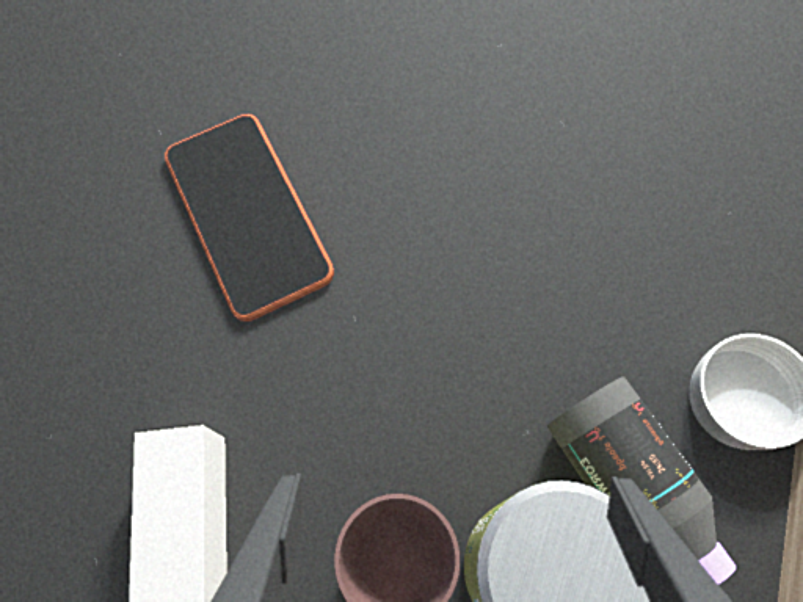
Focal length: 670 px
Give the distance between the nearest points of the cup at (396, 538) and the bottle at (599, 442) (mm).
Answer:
78 mm.
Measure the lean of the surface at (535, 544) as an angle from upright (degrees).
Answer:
90 deg.
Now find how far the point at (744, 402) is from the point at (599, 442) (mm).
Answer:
115 mm.
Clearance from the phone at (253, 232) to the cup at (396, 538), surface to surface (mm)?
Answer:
142 mm.
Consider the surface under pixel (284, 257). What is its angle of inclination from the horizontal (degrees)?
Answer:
0 deg.
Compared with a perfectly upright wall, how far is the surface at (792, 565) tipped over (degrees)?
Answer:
0 deg.
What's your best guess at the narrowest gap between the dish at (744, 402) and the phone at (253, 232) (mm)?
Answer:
232 mm.
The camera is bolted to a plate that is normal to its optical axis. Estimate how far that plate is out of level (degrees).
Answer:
21 deg.
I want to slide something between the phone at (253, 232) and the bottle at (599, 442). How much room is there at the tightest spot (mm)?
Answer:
165 mm.
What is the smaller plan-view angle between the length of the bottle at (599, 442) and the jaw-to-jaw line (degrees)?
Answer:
59 deg.
